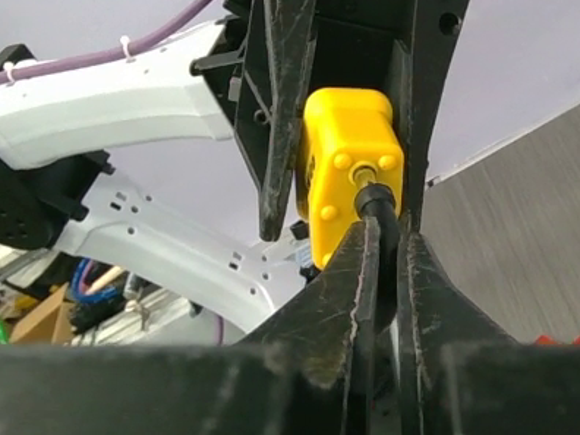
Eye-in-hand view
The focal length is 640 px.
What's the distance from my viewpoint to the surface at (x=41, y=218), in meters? 0.495 meters
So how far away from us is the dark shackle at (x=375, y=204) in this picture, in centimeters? 16.0 centimeters
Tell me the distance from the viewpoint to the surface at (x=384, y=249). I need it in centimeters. 13.4 centimeters
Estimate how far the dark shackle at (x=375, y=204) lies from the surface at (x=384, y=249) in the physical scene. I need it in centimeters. 2.7 centimeters
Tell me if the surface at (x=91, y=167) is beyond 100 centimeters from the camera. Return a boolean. false
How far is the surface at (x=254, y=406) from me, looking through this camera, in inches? 1.4 inches
